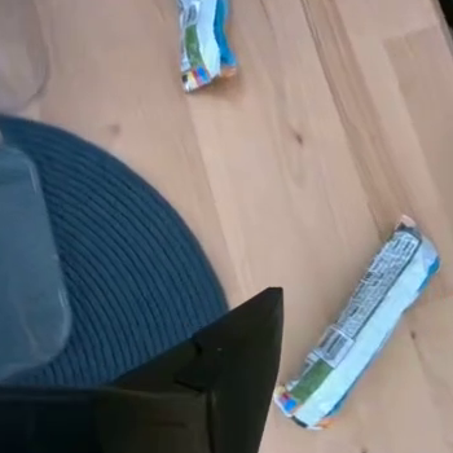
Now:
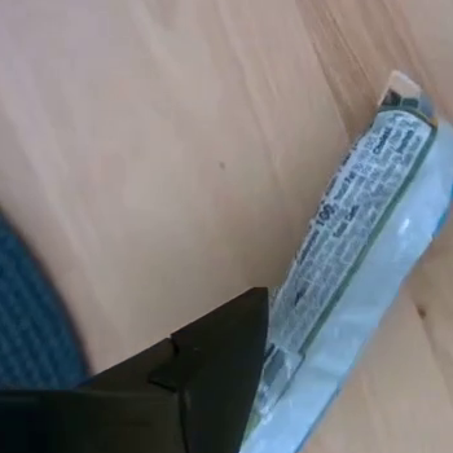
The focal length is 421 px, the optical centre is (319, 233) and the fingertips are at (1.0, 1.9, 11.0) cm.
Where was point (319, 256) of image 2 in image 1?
[364, 295]
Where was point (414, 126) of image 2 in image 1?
[411, 239]
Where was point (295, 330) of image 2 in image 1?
[351, 326]
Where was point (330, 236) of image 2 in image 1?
[370, 285]
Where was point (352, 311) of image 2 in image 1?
[379, 322]
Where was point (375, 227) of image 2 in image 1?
[391, 282]
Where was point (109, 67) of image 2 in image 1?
[271, 203]
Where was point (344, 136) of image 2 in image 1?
[378, 240]
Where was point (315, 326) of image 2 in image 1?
[361, 326]
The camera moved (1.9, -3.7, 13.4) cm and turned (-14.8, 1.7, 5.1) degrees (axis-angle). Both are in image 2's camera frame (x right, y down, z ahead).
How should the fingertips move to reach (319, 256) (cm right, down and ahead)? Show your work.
Same point in image 1: (364, 295)
Lens distortion: small
Corrected for the turn = (364, 295) rotated by (14.8, -1.7, -5.1) degrees = (352, 182)
Shift in y = 182 − 256 = -74 px
Pixels from centre = 182 − 233 = -51 px
Depth = (focal length × move down − pixels from centre × move ahead) ÷ shift = (421 × (-3.7) − (-51) × 13.4) ÷ (-74) = (-1557.7 − (-683.4)) ÷ (-74) = -874.3 ÷ (-74) = 11.8 cm
Right of the camera = (x − centre x) × depth ÷ focal length = (319 − 319) × 11.8 ÷ 421 = 0.0 cm
Down from the camera = (y − centre y) × depth ÷ focal length = (256 − 233) × 11.8 ÷ 421 = 0.6 cm
From the fingertips = (right, down, depth) − fingertips = (0.0, 0.6, 11.8) − (1.0, 1.9, 11.0) = (-1.0, -1.3, 0.8) cm
Between the fingers? maybe
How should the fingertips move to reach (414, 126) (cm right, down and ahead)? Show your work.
Same point in image 1: (411, 239)
Lens distortion: small, but there's too little parallax to triangulate reliably
Estimated depth ≈ 11.6 cm
Right of the camera = (x − centre x) × depth ÷ focal length = (414 − 319) × 11.6 ÷ 421 = 2.6 cm
Down from the camera = (y − centre y) × depth ÷ focal length = (126 − 233) × 11.6 ÷ 421 = -2.9 cm
From the fingertips = (right, down, depth) − fingertips = (2.6, -2.9, 11.6) − (1.0, 1.9, 11.0) = (1.6, -4.8, 0.6) cm
Between the fingers? no
